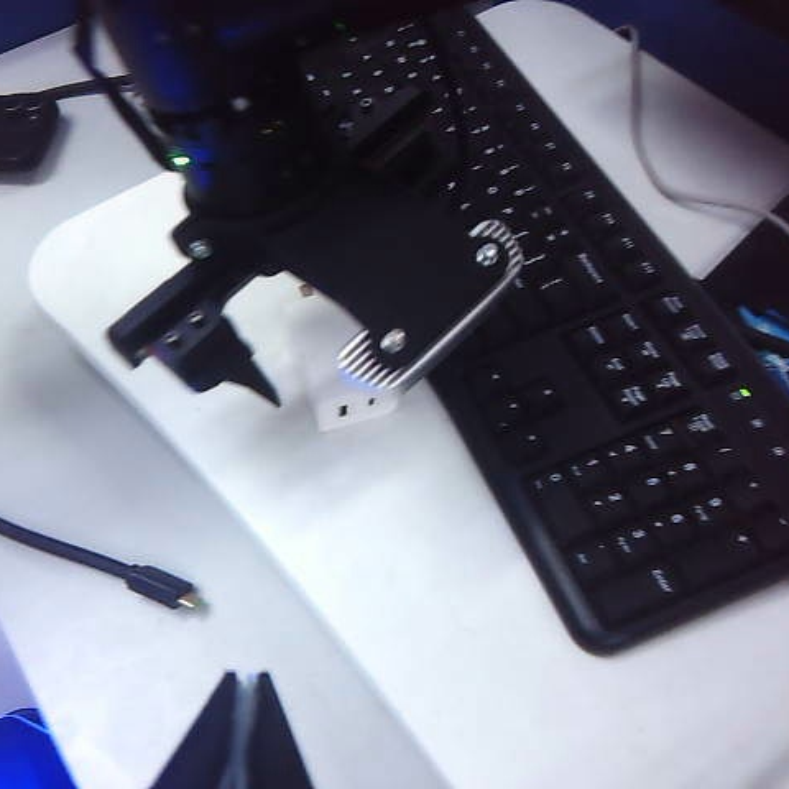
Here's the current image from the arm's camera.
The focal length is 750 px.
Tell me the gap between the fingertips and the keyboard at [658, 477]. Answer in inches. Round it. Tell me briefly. The keyboard is 12 in away.
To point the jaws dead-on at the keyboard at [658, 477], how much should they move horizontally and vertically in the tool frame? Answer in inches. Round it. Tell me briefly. Shift 6 in right and 5 in down.
